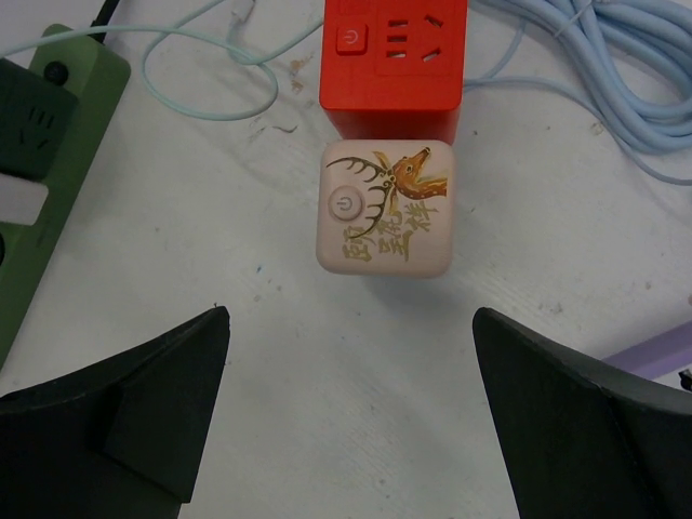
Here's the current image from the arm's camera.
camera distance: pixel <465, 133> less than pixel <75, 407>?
No
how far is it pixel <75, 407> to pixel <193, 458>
Estimated: 6 centimetres.
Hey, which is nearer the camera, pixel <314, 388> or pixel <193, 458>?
Pixel <193, 458> is closer.
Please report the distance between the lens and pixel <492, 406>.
13 centimetres from the camera.
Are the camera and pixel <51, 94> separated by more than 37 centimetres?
No
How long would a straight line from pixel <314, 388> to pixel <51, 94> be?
Best guess: 23 centimetres.
